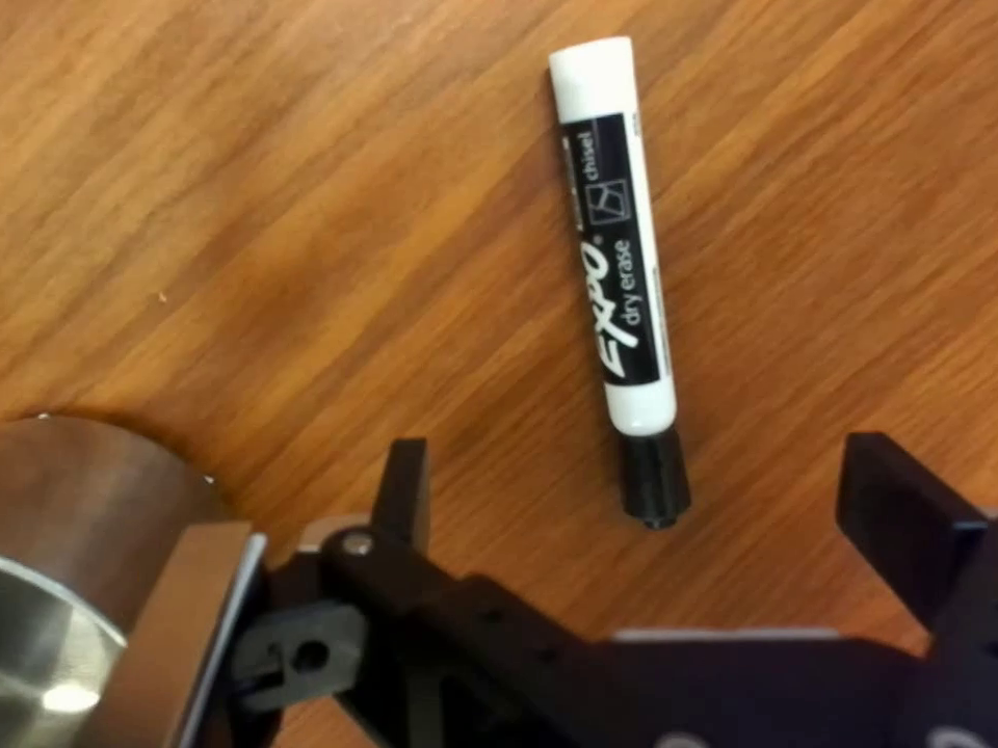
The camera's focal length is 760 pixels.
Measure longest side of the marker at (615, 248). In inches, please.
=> 4.9in
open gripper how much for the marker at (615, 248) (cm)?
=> 1.9cm
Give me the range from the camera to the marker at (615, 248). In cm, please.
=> 18.7cm
